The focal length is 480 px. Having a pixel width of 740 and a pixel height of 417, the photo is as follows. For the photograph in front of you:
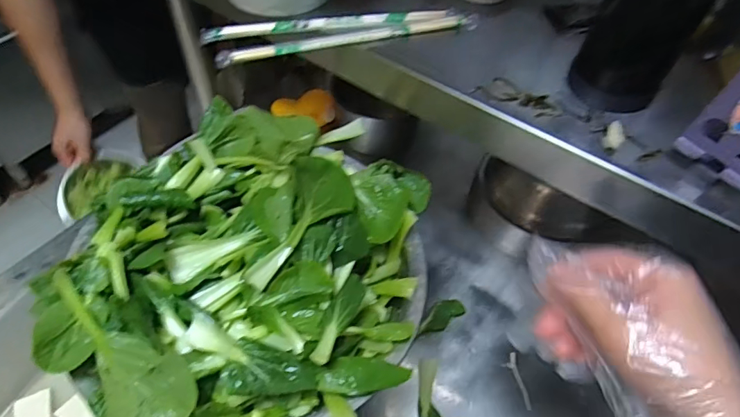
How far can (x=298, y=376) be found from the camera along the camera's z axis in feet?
1.112

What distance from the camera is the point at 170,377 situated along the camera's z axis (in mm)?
318

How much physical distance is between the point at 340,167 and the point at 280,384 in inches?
8.64

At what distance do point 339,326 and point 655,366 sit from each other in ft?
0.644

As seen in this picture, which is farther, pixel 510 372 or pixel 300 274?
pixel 510 372

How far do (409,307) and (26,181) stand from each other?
1.703 m

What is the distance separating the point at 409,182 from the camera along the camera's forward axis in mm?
480

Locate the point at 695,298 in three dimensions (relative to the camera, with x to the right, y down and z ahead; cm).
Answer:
(17.2, 4.8, 26.5)

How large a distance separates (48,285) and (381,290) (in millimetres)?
276

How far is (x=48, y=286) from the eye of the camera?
1.207 ft

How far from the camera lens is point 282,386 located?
33.5 cm

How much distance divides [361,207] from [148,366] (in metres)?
0.229

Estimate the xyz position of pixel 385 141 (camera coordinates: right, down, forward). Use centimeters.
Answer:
(2.4, -10.9, 81.0)

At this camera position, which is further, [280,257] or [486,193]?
[486,193]

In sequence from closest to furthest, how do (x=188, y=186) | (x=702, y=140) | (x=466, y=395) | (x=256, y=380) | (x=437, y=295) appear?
1. (x=256, y=380)
2. (x=702, y=140)
3. (x=188, y=186)
4. (x=466, y=395)
5. (x=437, y=295)

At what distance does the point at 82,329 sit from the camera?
348 mm

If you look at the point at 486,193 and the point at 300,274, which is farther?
the point at 486,193

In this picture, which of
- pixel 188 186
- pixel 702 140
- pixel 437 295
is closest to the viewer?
pixel 702 140

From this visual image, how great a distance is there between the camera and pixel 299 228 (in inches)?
15.48

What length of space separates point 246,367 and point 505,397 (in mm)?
344

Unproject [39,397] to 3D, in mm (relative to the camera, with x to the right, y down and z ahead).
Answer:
(-363, 208, 501)

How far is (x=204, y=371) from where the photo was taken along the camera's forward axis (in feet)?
1.095

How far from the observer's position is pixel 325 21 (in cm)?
47.5
